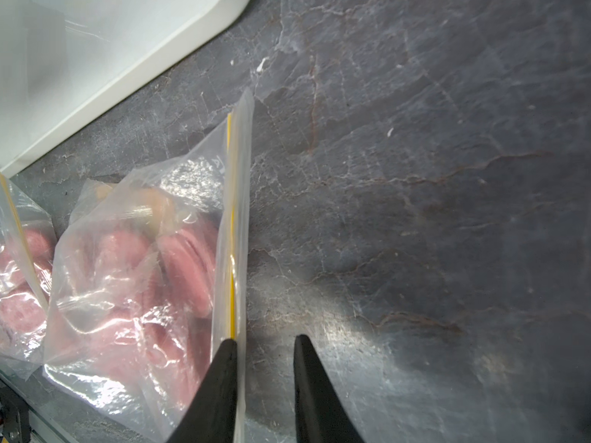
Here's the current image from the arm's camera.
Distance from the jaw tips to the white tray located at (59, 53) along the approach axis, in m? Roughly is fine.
Around 0.20 meters.
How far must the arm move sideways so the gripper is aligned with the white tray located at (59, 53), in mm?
186 millimeters left.
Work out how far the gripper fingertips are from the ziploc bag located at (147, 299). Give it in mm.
Around 82 millimeters.
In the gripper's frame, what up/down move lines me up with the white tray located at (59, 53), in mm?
105 millimeters up.
